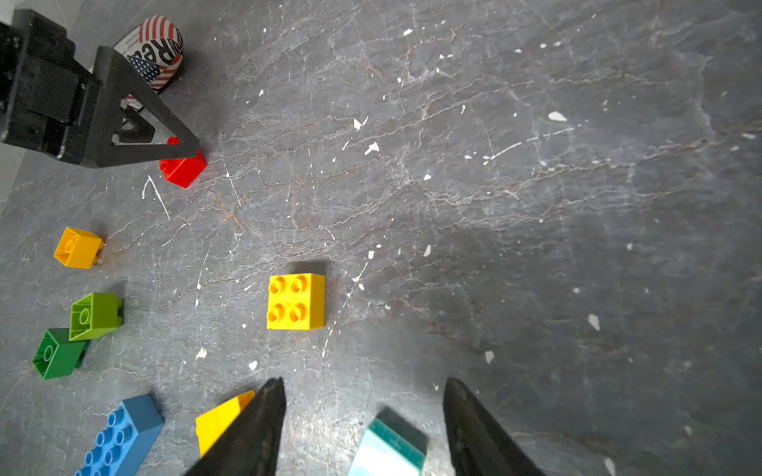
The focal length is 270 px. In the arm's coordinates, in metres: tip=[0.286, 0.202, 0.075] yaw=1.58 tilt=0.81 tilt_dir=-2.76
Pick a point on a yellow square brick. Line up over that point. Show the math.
Yellow square brick: at (296, 302)
Spot straight below the gripper: (408, 363)
Error right in the picture ≈ -0.066 m
Error up in the picture ≈ 0.033 m
Picture right, in the arm's axes = (cos(yaw), sin(yaw)) = (cos(1.58), sin(1.58)) = (-0.009, 1.000)
Picture up, in the arm's axes = (-sin(yaw), cos(yaw)) = (-1.000, -0.009)
Move = error right * picture right + error up * picture up = -0.066 * (-0.009, 1.000) + 0.033 * (-1.000, -0.009) = (-0.032, -0.066) m
New position = tip + move = (0.286, 0.202) + (-0.032, -0.066) = (0.254, 0.136) m
Distance to move = sqrt((-0.032)^2 + (-0.066)^2) = 0.073 m
Lined up before moving (within 0.02 m)? 0.073 >= 0.02, so no
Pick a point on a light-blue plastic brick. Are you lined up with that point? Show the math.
Light-blue plastic brick: at (387, 447)
Spot straight below the gripper: (408, 363)
Error right in the picture ≈ -0.009 m
Error up in the picture ≈ -0.036 m
Picture right, in the arm's axes = (cos(yaw), sin(yaw)) = (cos(1.58), sin(1.58)) = (-0.009, 1.000)
Picture up, in the arm's axes = (-sin(yaw), cos(yaw)) = (-1.000, -0.009)
Move = error right * picture right + error up * picture up = -0.009 * (-0.009, 1.000) + (-0.036) * (-1.000, -0.009) = (0.036, -0.009) m
New position = tip + move = (0.286, 0.202) + (0.036, -0.009) = (0.322, 0.193) m
Distance to move = sqrt(0.036^2 + (-0.009)^2) = 0.037 m
Lined up (within 0.02 m)? 0.037 >= 0.02, so no
